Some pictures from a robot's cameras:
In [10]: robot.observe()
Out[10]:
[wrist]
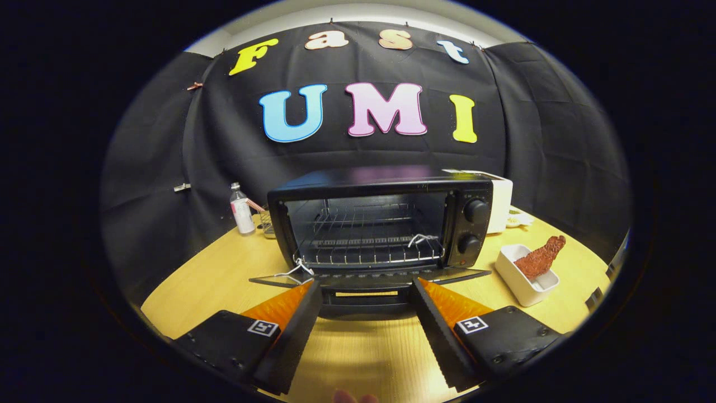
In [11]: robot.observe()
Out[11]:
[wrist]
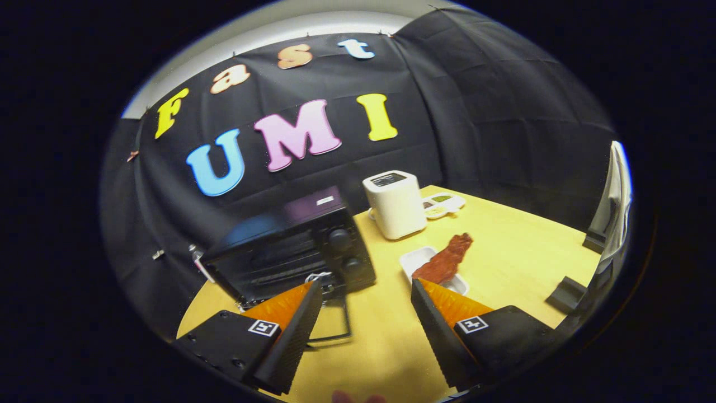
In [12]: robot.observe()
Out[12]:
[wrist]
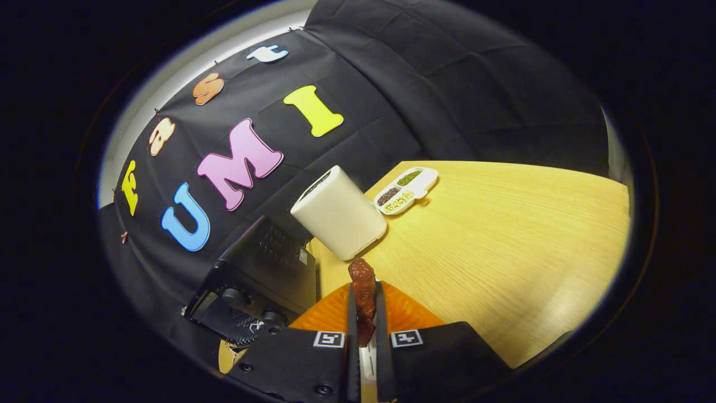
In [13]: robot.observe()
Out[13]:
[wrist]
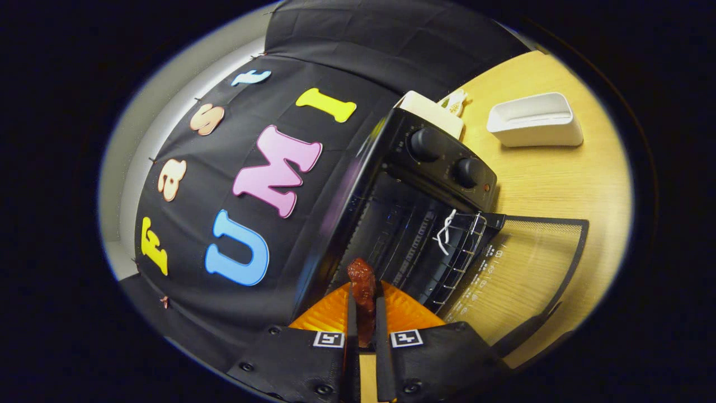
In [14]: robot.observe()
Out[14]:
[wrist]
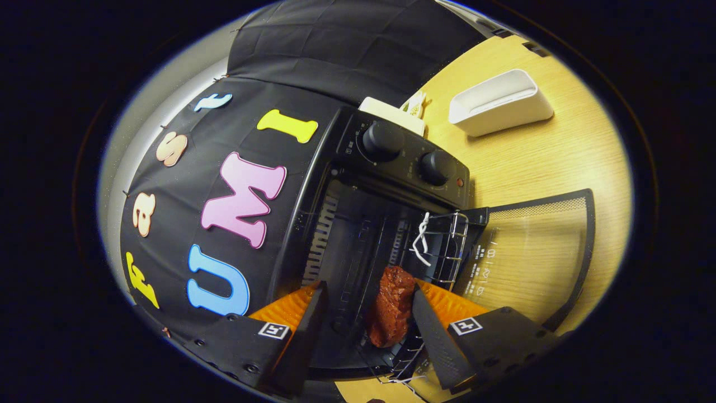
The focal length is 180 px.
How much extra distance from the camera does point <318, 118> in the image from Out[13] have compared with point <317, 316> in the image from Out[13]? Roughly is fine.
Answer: By about 65 centimeters.
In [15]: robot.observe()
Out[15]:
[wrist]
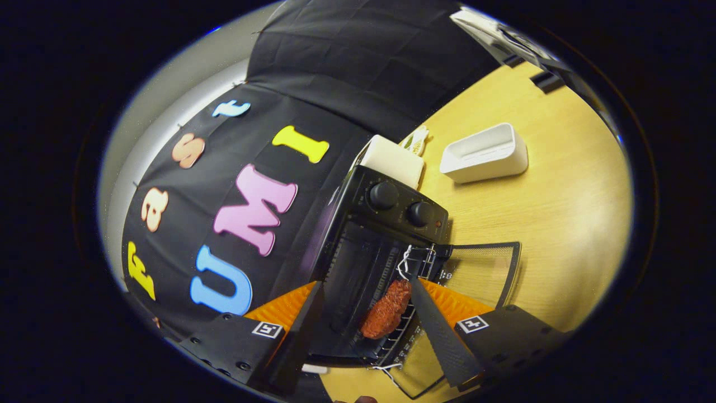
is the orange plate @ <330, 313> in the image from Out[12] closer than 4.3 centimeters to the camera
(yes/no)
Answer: no
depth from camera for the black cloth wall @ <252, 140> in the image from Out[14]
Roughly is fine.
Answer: Around 68 centimeters.
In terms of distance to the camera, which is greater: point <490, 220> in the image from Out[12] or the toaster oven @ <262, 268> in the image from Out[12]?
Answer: That's the toaster oven @ <262, 268> in the image from Out[12].
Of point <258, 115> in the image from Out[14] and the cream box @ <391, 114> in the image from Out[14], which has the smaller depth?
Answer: Pretty sure it's the cream box @ <391, 114> in the image from Out[14].
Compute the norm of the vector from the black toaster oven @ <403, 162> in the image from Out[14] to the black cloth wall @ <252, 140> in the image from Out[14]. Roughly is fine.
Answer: Roughly 83 centimeters in a straight line.
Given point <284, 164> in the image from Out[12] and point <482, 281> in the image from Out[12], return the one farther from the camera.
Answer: Point <284, 164> in the image from Out[12] is further away.
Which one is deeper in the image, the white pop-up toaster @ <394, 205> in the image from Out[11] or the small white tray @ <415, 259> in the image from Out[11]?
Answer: That would be the white pop-up toaster.
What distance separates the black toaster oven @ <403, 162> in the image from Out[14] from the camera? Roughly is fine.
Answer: 14 centimeters.
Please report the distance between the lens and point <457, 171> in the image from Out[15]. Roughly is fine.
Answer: It's about 27 centimeters away.
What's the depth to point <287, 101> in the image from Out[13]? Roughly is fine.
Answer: 71 centimeters, roughly.
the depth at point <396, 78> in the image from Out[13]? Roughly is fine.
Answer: Roughly 77 centimeters.
